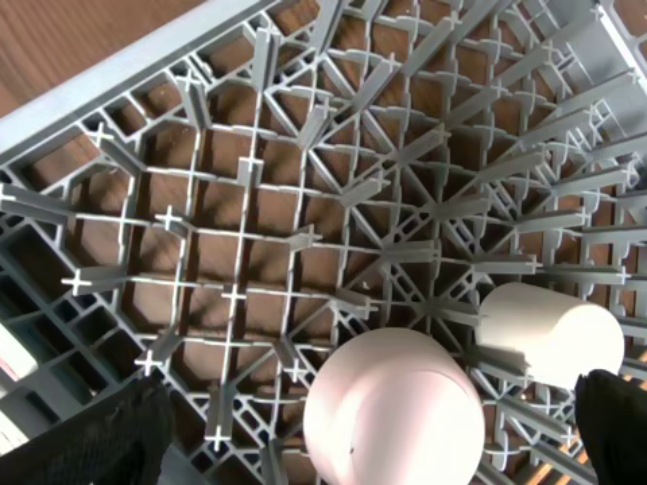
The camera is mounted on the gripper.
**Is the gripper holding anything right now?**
No, nothing is visibly held between the dark fingertips at the lower edges.

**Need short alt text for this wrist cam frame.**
Two pale cups in a grey dish rack

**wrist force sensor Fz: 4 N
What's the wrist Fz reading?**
4 N

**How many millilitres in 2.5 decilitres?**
250 mL

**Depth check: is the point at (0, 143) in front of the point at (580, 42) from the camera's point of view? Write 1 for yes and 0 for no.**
1

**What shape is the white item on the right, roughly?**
Roughly cylindrical, like a cup

